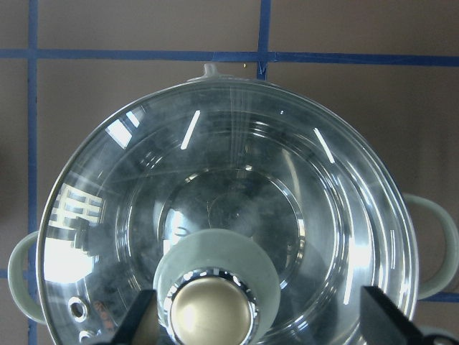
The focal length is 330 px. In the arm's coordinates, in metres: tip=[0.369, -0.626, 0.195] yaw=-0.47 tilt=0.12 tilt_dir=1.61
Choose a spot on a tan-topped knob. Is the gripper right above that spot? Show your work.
Tan-topped knob: pixel (209, 311)
Going straight down, the gripper lands at: (256, 295)
Gap right in the picture ≈ -0.022 m
Gap up in the picture ≈ -0.005 m
Picture right, in the arm's axes = (cos(yaw), sin(yaw)) = (cos(-0.47), sin(-0.47)) = (0.892, -0.453)
Picture up, in the arm's axes = (-sin(yaw), cos(yaw)) = (0.453, 0.892)
Move = gap right · picture right + gap up · picture up = -0.022 · (0.892, -0.453) + (-0.005) · (0.453, 0.892) = (-0.022, 0.006) m
Goal = tip + move = (0.369, -0.626) + (-0.022, 0.006) = (0.347, -0.620) m
Length of the move = √((-0.022)² + 0.006²) = 0.023 m
Lined up (within 0.02 m)? 0.023 ≥ 0.02, so no
